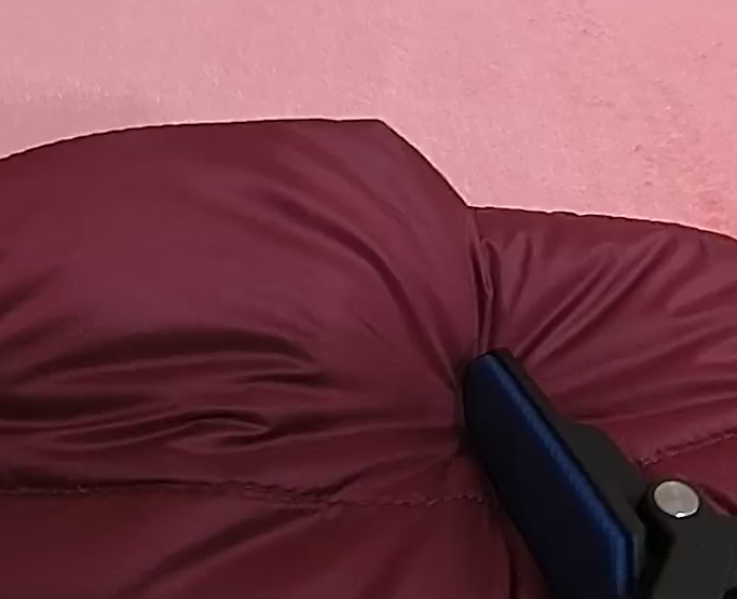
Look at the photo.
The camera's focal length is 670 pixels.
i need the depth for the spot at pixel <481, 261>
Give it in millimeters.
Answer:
117 millimeters
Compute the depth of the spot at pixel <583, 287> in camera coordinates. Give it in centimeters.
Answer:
11.9 centimeters
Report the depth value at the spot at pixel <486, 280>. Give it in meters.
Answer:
0.117 meters
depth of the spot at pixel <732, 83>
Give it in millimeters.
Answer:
251 millimeters
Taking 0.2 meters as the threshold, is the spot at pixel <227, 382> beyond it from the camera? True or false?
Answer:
false
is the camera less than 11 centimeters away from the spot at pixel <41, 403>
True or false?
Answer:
true
